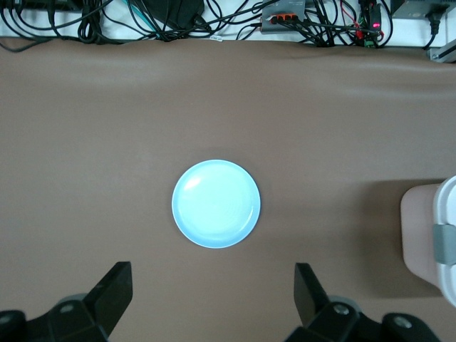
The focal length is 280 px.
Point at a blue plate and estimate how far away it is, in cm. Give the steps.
Position in the image: (216, 195)
Edges: (216, 159), (216, 248)
Apparent size = 248 - 159 = 89 px
Actual size: about 18.7 cm
Distance = focal length * actual size / apparent size = 280 * 18.7 / 89 = 58.8 cm
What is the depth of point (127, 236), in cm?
59.1
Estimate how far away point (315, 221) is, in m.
0.60
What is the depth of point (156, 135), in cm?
60.6
